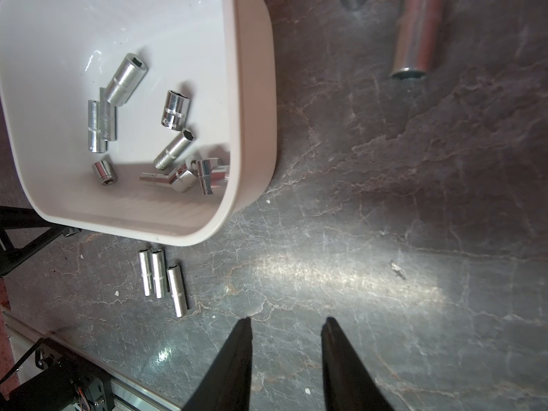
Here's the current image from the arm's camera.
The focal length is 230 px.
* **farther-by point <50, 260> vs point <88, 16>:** 19.6 cm
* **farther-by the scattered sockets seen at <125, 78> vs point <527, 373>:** 9.4 cm
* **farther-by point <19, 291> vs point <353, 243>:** 32.6 cm
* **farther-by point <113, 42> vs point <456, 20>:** 11.2 cm
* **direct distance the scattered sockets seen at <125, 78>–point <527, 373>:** 35.0 cm
